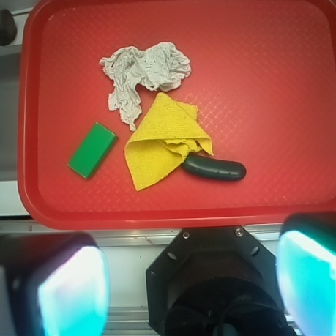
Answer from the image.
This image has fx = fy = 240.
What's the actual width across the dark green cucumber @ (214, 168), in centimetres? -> 2.3 cm
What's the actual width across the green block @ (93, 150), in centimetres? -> 3.1 cm
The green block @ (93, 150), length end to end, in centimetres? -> 6.2 cm
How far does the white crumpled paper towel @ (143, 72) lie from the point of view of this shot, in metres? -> 0.268 m
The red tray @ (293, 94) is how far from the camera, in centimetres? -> 29.5 cm
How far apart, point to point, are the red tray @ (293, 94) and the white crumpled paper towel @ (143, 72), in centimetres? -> 18.2 cm
